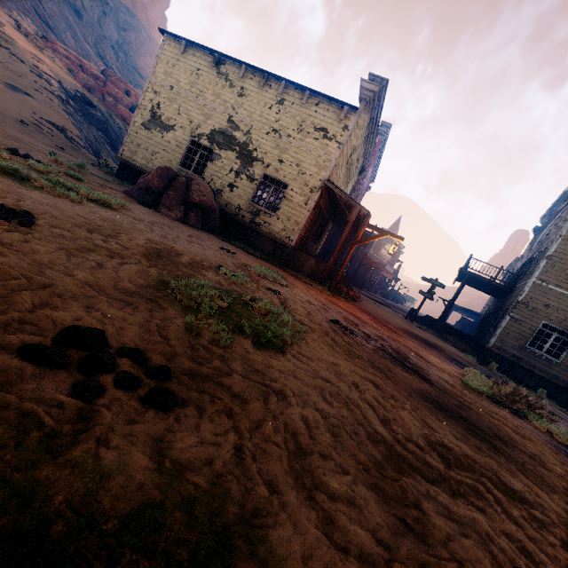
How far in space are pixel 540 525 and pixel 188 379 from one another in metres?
3.01

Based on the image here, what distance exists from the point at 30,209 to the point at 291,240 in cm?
960

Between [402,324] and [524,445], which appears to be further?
[402,324]

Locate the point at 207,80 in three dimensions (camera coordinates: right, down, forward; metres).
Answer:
(-3.53, -9.36, 13.05)

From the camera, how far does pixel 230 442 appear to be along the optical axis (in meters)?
1.54

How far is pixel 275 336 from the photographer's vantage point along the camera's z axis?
11.2ft

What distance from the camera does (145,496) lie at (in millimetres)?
1077

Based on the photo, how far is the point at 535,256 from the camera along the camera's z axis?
17.4 meters

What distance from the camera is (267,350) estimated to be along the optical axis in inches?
124

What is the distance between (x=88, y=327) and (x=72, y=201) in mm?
4879

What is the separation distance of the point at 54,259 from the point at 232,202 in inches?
431

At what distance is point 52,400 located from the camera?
1.25m

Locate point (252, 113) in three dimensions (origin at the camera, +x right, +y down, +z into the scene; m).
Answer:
(-1.40, -7.62, 12.66)

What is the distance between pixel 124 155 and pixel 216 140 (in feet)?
16.4

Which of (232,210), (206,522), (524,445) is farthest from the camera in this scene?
(232,210)

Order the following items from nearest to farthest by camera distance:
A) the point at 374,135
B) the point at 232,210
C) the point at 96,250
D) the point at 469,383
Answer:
1. the point at 96,250
2. the point at 469,383
3. the point at 232,210
4. the point at 374,135

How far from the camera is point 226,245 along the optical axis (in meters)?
10.4

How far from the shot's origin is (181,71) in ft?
43.7

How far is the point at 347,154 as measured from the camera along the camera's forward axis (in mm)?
13688

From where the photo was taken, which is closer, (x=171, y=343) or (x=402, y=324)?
(x=171, y=343)

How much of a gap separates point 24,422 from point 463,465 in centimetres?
332

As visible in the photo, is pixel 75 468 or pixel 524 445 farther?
pixel 524 445

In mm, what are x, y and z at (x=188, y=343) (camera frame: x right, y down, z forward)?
(-812, 510, 2418)
